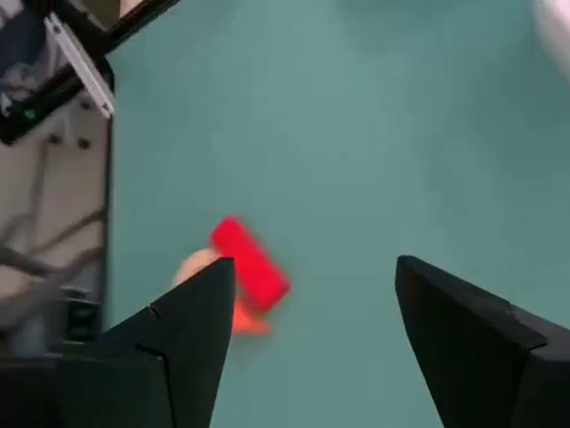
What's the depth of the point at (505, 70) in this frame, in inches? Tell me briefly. Relative to the camera, the point at (505, 70) sits at a depth of 11.0 in.
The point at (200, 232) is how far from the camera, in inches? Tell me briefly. Relative to the camera, the point at (200, 232) sits at a depth of 14.8 in.
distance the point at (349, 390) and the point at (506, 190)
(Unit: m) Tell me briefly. Measured point to point, the point at (349, 390) and the point at (506, 190) are 0.167 m apart.
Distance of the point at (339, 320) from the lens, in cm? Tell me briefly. From the lens, the point at (339, 320) is about 27.6 cm away.
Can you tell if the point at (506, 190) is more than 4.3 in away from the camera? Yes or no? yes
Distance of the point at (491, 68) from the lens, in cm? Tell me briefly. The point at (491, 68) has a depth from the camera of 28.5 cm.
